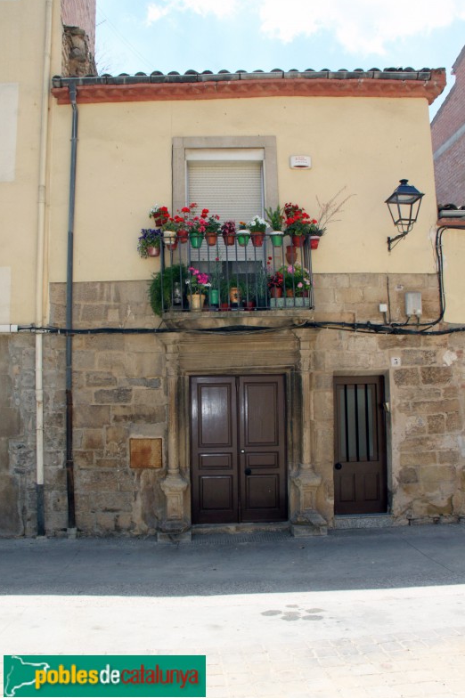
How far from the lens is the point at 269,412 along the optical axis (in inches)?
314

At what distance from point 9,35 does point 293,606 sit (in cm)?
793

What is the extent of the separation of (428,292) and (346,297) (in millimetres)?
1139

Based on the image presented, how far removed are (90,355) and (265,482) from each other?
2.87 meters

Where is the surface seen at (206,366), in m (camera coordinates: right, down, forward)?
(-0.35, 0.23, 7.77)

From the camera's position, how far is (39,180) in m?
7.81

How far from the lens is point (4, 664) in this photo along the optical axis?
3912 mm

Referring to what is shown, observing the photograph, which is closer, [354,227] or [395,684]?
[395,684]

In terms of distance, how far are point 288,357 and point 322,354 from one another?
18.6 inches

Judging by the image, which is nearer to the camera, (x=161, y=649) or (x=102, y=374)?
(x=161, y=649)

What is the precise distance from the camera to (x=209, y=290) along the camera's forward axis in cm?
740

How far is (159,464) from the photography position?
7.68 metres

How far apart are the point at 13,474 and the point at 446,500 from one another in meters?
5.74

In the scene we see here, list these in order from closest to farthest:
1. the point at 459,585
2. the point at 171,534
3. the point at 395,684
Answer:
the point at 395,684 < the point at 459,585 < the point at 171,534

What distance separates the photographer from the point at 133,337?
7761mm

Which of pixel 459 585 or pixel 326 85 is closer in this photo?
pixel 459 585

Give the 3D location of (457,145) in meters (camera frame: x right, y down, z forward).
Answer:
(4.78, -4.33, 12.57)

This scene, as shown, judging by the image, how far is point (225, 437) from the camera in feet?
26.0

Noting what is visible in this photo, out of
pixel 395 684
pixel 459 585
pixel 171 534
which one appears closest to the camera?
pixel 395 684

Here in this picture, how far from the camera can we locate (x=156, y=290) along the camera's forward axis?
748 cm

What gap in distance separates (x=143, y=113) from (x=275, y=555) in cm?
594

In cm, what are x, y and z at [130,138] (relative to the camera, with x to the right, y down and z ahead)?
(-137, -284, 796)

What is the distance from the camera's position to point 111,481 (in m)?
7.66
